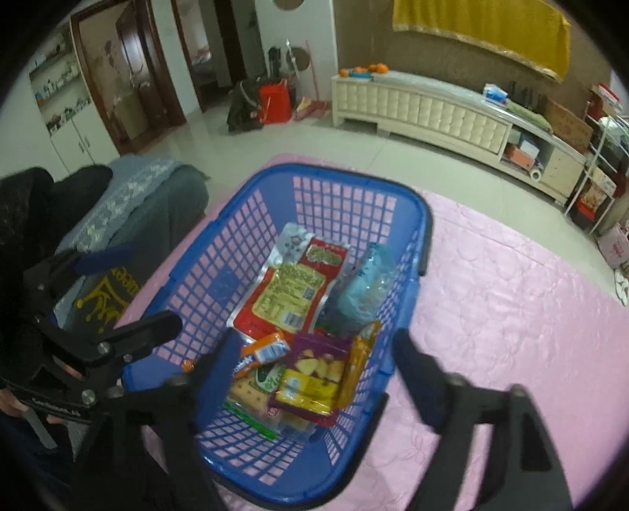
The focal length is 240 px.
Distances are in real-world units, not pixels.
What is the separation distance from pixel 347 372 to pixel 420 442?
0.13 meters

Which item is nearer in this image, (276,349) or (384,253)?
(276,349)

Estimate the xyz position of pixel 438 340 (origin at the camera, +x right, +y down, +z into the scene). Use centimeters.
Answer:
(14.1, 8.5, 24.2)

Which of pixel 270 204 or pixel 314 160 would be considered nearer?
pixel 270 204

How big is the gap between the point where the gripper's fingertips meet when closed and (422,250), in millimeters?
99

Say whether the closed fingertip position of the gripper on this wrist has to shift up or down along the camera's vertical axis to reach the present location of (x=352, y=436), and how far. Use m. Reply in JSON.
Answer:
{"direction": "down", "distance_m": 0.053}

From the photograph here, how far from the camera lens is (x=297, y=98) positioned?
5.284ft

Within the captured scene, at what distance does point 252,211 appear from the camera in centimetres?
24.5

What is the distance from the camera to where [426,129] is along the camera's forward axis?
3.856ft

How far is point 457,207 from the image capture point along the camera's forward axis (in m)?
0.35

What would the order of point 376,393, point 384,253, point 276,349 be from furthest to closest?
point 384,253, point 276,349, point 376,393

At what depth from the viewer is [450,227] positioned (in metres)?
0.33

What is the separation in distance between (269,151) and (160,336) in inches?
58.81

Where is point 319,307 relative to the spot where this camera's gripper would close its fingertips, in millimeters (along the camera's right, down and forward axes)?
(3, 5, 112)

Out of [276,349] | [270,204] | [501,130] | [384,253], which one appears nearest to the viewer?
[276,349]

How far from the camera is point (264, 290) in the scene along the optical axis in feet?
0.83

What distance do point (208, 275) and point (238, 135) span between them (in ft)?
5.87

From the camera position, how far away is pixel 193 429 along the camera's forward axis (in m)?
0.06

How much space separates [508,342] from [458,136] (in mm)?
1373

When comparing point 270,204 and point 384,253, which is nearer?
point 384,253

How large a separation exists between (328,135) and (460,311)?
147.5cm

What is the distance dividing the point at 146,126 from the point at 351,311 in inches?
153.36

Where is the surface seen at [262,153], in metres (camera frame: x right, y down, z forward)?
(-0.335, -0.712, 1.371)

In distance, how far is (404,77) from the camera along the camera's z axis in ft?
3.44

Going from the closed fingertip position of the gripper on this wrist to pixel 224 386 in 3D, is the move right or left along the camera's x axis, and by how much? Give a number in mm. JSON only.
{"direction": "left", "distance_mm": 39}

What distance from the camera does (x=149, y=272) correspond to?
0.55 m

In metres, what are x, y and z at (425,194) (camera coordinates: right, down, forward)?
(0.191, -0.127, 0.376)
